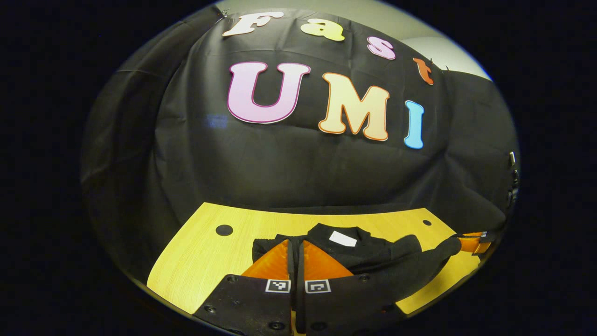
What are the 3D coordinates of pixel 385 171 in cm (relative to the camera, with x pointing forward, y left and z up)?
(57.8, -38.6, -1.1)

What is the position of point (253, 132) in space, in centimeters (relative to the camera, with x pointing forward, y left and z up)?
(48.8, 16.0, 15.0)

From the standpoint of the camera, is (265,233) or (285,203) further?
(285,203)

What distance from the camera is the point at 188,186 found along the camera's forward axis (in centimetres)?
54.8

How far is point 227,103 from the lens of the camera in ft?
1.486

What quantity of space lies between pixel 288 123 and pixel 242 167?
9.66 inches

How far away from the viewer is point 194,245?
9.91 inches

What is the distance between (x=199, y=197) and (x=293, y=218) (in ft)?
1.485

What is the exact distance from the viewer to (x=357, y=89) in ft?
1.600

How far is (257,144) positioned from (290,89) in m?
0.259

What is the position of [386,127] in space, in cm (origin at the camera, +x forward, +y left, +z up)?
(53.1, -38.1, 20.9)

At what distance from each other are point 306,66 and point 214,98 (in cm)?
38.3

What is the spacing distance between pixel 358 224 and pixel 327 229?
0.130m

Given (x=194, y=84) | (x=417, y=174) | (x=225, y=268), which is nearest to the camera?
(x=225, y=268)

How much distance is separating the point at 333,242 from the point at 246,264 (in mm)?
229

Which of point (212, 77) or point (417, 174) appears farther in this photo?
point (417, 174)

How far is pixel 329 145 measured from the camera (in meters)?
0.526

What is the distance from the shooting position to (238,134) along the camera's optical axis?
48.6 cm

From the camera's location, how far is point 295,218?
463 mm

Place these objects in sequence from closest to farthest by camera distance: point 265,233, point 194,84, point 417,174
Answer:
point 265,233 < point 194,84 < point 417,174

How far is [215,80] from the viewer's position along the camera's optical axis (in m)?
0.423

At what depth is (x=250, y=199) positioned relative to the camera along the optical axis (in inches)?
22.15

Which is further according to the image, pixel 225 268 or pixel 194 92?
pixel 194 92
